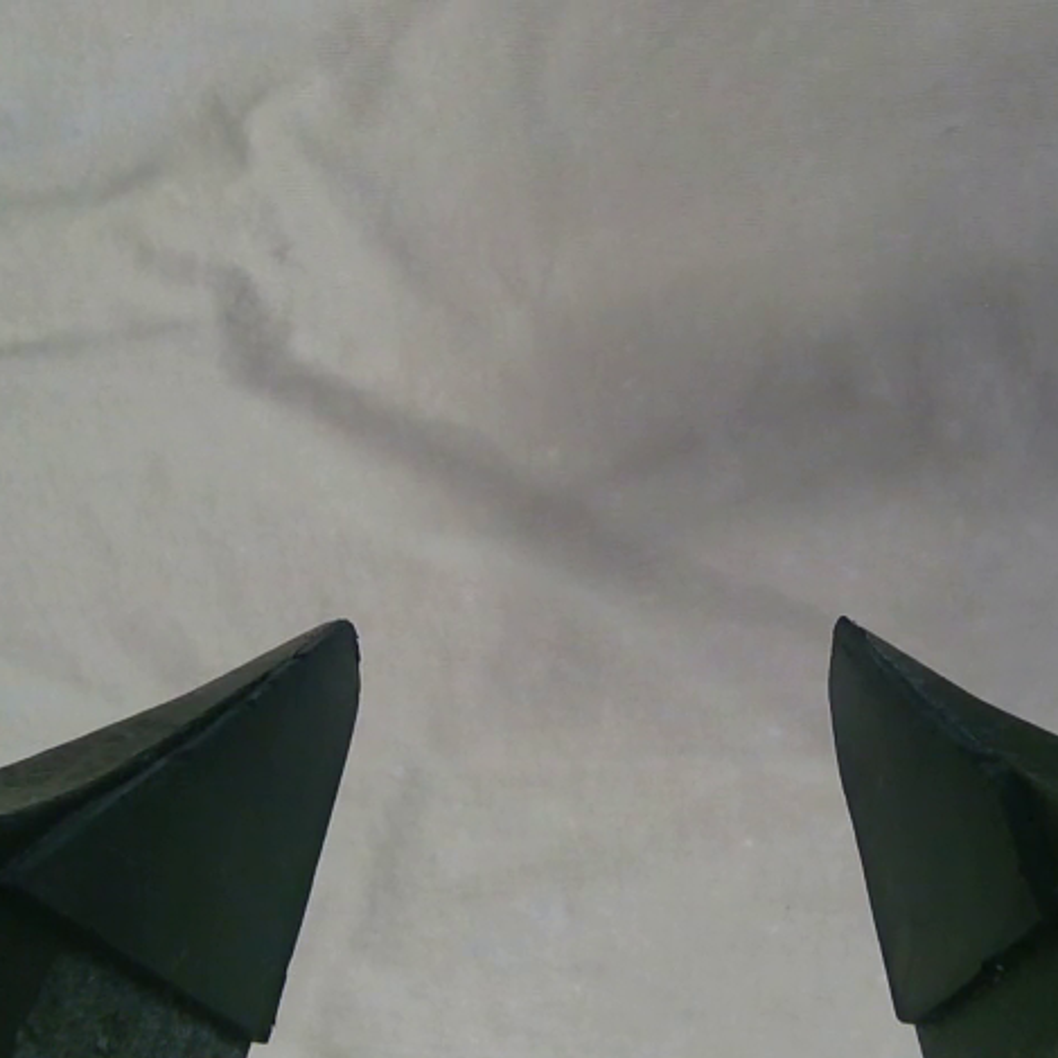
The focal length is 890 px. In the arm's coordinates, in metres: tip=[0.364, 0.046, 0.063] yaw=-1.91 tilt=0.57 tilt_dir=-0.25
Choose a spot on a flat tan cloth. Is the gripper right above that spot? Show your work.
Flat tan cloth: at (558, 339)
Spot straight below the gripper: (612, 547)
Error right in the image ≈ -0.011 m
Error up in the image ≈ 0.046 m
Image right, in the arm's axes = (cos(yaw), sin(yaw)) = (cos(-1.91), sin(-1.91)) = (-0.333, -0.943)
Image up, in the arm's axes = (-sin(yaw), cos(yaw)) = (0.943, -0.333)
Move = error right × image right + error up × image up = -0.011 × (-0.333, -0.943) + 0.046 × (0.943, -0.333) = (0.047, -0.005) m
New position = tip + move = (0.364, 0.046) + (0.047, -0.005) = (0.411, 0.041) m
Length of the move = √(0.047² + (-0.005)²) = 0.047 m
Lined up (within 0.02 m)? 0.047 ≥ 0.02, so no
